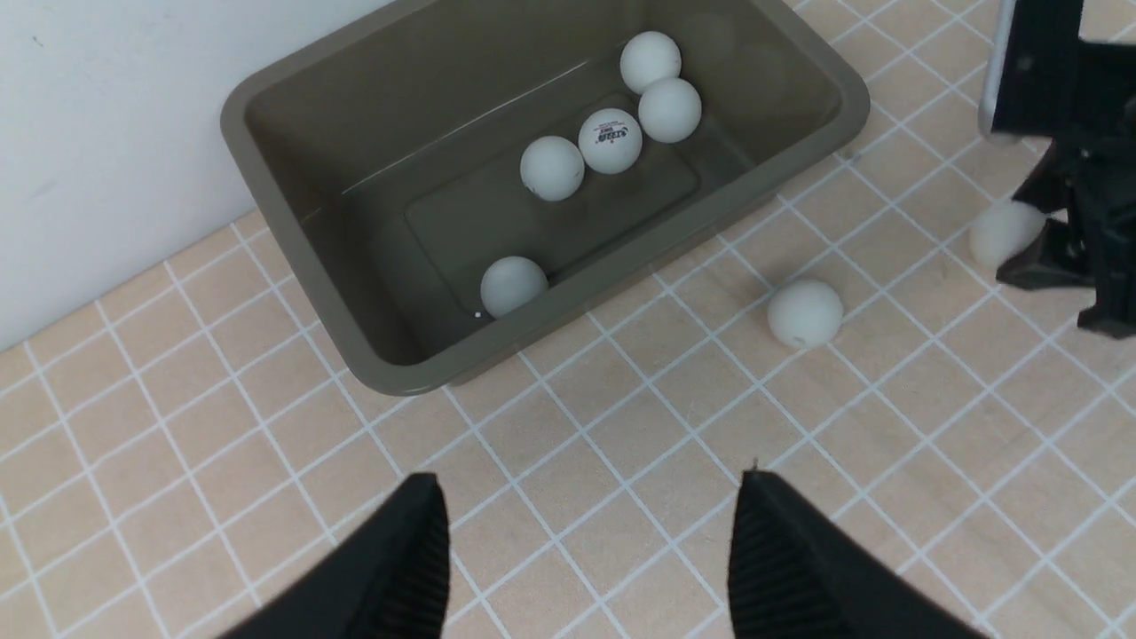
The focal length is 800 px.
Before I do anything, I need to know how wide the ball at (x=668, y=103) is. Use cm. Leave out the unit. 3.9
